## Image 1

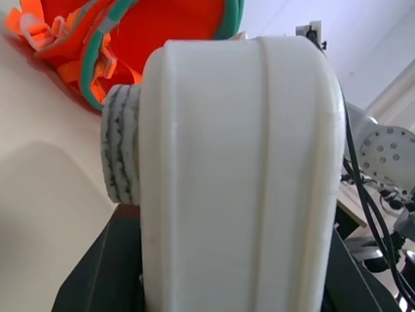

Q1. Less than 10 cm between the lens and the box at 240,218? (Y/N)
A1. Y.

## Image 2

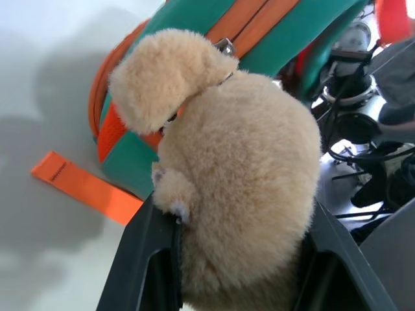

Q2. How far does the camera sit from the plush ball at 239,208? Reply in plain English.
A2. The plush ball at 239,208 has a depth from the camera of 6.1 cm.

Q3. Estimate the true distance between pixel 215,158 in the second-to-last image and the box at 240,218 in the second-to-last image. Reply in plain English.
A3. Straight-line distance, pixel 215,158 in the second-to-last image to the box at 240,218 in the second-to-last image: 1.0 cm.

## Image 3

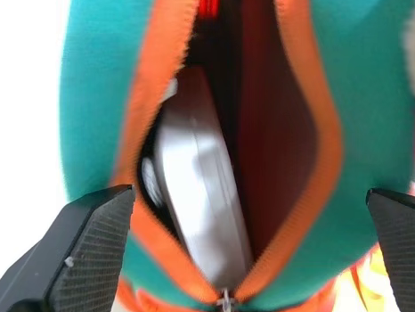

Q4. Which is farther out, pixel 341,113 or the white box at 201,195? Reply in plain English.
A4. As for pixel 341,113 and the white box at 201,195, the farther away is the white box at 201,195.

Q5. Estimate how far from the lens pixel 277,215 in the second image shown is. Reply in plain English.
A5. The picture puts pixel 277,215 in the second image shown at a depth of 6.0 cm.

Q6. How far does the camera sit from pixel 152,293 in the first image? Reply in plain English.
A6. Seen from the camera, pixel 152,293 in the first image lies at a depth of 5.9 cm.

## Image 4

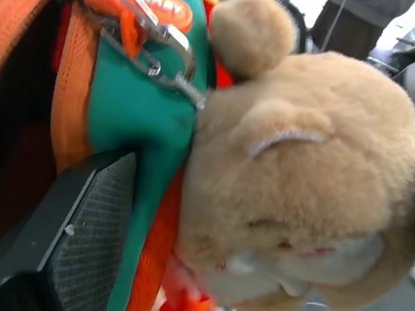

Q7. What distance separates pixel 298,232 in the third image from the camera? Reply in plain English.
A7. The camera is separated from pixel 298,232 in the third image by 10.9 cm.

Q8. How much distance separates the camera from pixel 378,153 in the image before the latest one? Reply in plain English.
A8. Looking through the camera, pixel 378,153 in the image before the latest one is about 9.4 cm away.

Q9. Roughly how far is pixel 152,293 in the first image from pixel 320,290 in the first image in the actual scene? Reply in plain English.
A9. Measured in 3D, the distance from pixel 152,293 in the first image to pixel 320,290 in the first image is 2.7 cm.

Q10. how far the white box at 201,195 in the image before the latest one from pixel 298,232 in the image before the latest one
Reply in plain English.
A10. The Euclidean distance from the white box at 201,195 in the image before the latest one to pixel 298,232 in the image before the latest one measures 3.4 cm.

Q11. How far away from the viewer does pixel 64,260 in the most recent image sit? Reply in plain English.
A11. From where the picture was taken, pixel 64,260 in the most recent image is about 6.3 cm away.

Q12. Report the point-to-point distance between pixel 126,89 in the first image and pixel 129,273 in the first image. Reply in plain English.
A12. Between pixel 126,89 in the first image and pixel 129,273 in the first image, the distance is 3.4 cm.

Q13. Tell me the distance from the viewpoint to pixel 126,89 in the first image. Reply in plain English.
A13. The camera's distance to pixel 126,89 in the first image comes out to 7.2 cm.

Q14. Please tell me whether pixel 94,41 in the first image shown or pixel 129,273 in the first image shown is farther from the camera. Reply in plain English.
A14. In terms of distance to the camera, between pixel 94,41 in the first image shown and pixel 129,273 in the first image shown the larger belongs to pixel 94,41 in the first image shown.

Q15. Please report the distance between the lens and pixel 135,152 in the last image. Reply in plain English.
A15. Measured from the camera, pixel 135,152 in the last image is 9.7 cm away.

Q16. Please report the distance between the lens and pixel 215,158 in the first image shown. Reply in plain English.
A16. Pixel 215,158 in the first image shown has a depth from the camera of 5.9 cm.

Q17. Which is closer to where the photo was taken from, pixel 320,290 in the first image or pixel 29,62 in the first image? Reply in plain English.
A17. Comparing pixel 320,290 in the first image and pixel 29,62 in the first image, the smaller distance from the camera belongs to pixel 320,290 in the first image.

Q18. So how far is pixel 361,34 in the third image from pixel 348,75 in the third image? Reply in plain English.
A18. The distance from pixel 361,34 in the third image to pixel 348,75 in the third image is 1.0 cm.

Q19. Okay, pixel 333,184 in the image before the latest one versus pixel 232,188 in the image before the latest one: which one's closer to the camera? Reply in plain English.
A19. Of the two, pixel 333,184 in the image before the latest one and pixel 232,188 in the image before the latest one, the one nearest the camera is pixel 333,184 in the image before the latest one.

